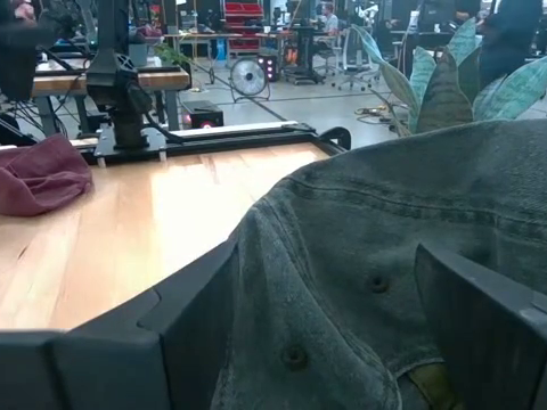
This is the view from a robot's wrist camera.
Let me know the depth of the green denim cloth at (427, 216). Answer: 163 millimeters
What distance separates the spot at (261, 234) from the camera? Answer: 150 millimeters
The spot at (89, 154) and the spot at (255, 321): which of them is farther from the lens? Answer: The spot at (89, 154)
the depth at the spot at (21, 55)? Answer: 470 millimeters
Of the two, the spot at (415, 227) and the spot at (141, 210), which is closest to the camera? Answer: The spot at (415, 227)
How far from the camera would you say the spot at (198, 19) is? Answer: 4454 millimeters
